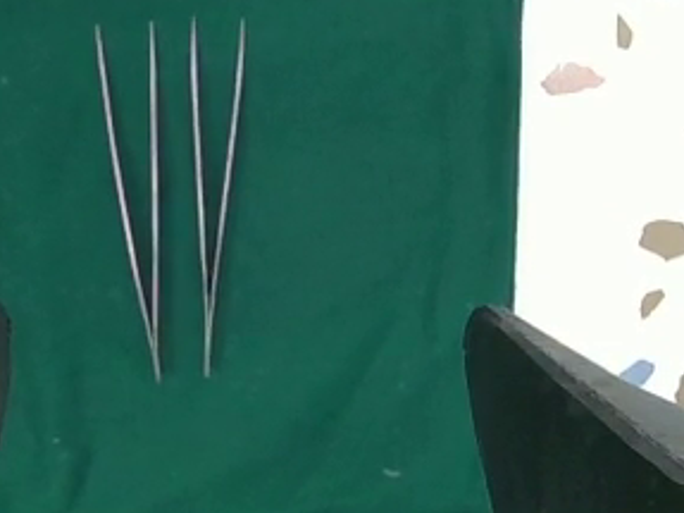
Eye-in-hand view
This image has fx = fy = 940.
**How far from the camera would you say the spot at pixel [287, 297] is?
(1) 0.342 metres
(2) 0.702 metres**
1

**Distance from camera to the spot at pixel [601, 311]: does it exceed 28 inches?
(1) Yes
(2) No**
2

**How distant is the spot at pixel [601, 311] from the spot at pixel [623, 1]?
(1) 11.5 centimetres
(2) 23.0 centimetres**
1

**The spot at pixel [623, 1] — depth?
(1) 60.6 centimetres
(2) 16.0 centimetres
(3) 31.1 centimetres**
3

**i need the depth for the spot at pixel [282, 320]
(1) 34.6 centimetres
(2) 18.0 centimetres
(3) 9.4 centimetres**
1

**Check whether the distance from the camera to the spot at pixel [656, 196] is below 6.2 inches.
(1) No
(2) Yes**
1

